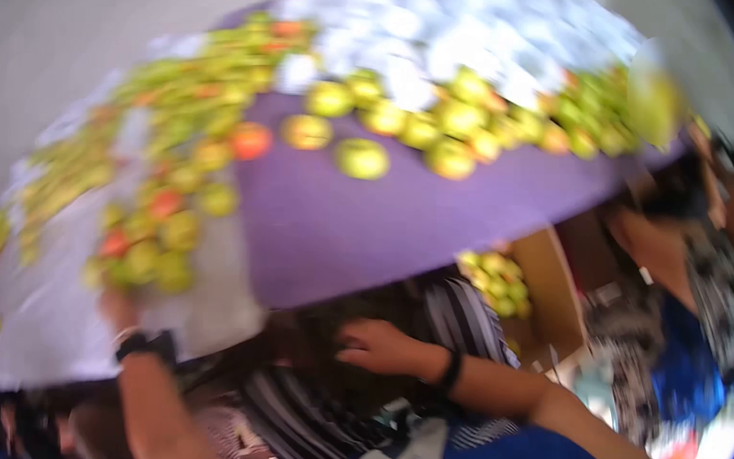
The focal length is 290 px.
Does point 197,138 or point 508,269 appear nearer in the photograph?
point 197,138

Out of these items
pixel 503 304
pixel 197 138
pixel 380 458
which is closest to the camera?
pixel 380 458

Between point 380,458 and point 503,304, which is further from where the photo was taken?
point 503,304

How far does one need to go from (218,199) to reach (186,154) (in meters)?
0.125

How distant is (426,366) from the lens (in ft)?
1.057

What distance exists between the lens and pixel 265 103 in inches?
20.26

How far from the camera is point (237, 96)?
0.490 m

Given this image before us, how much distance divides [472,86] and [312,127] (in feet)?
0.936

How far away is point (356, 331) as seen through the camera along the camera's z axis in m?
0.382

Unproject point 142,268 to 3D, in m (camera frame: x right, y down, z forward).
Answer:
(-0.364, 0.059, 0.372)

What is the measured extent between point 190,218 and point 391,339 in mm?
359

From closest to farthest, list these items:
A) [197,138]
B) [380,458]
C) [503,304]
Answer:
[380,458] → [197,138] → [503,304]

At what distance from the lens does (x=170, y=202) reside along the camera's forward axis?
41.2 cm

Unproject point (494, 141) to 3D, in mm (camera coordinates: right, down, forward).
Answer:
(214, -148, 442)

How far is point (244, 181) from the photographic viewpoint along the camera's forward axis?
443mm

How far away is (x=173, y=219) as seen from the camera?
40.5cm

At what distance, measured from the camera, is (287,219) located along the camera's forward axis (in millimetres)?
426

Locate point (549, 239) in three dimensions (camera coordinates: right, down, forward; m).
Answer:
(0.463, 0.019, 0.637)

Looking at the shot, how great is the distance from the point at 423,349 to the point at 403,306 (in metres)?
0.385

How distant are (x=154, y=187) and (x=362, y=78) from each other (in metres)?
0.412

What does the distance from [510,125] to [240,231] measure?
489 millimetres

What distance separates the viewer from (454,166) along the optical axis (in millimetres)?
437

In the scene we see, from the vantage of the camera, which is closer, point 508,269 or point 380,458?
point 380,458
